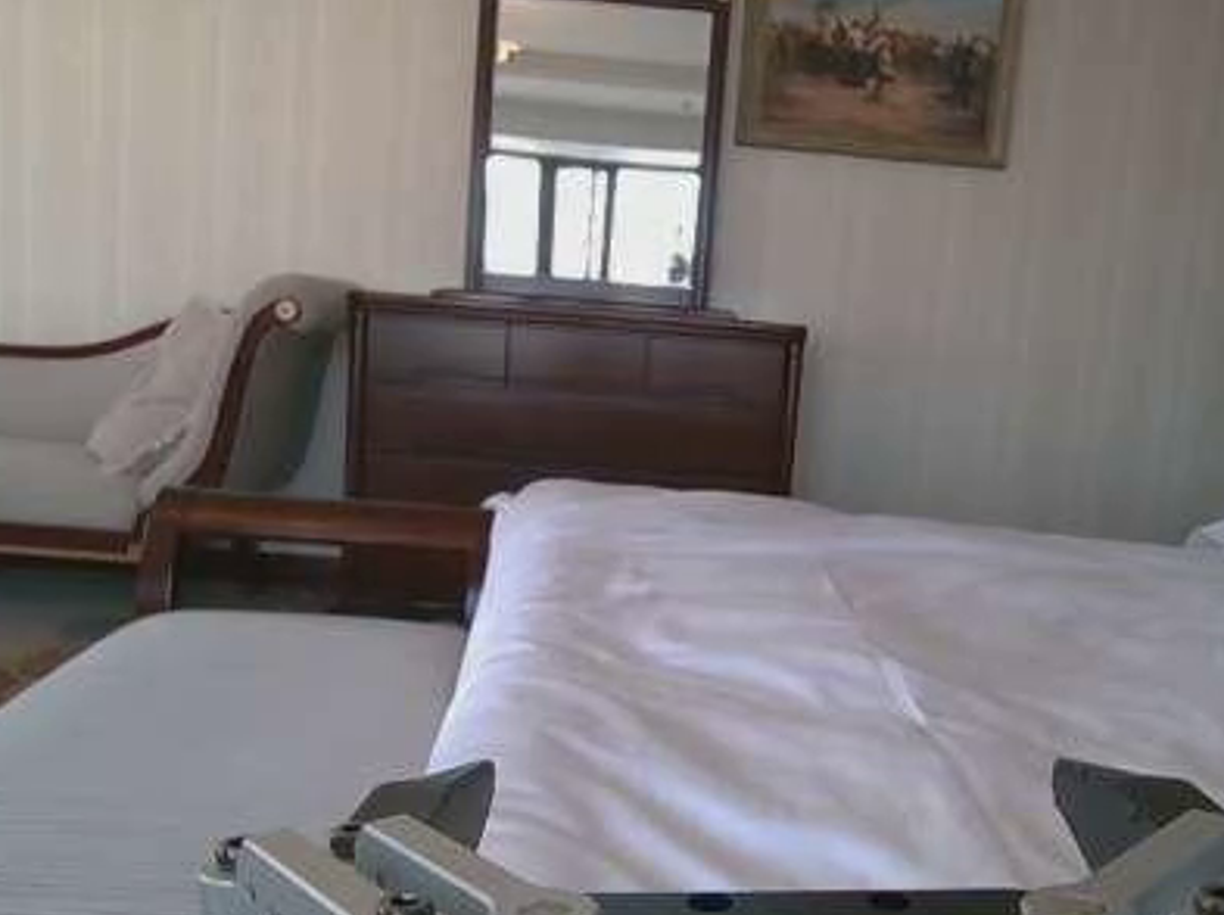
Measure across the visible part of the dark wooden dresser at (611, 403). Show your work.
Real size ≈ 112.2 cm
Opposite edges: (352, 394), (794, 411)
Size in pixels = √((794 − 352)² + (411 − 394)²) = 442 px
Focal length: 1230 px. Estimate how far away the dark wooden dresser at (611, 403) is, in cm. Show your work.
Distance from the camera = focal length × real size / size in pixels = 1230 × 112.2 / 442 = 312.2 cm
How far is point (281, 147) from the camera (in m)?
3.443
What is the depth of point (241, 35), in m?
3.389
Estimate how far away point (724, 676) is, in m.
0.905
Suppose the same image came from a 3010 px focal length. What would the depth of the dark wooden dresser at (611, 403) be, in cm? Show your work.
Distance from the camera = focal length × real size / size in pixels = 3010 × 112.2 / 442 = 764.1 cm
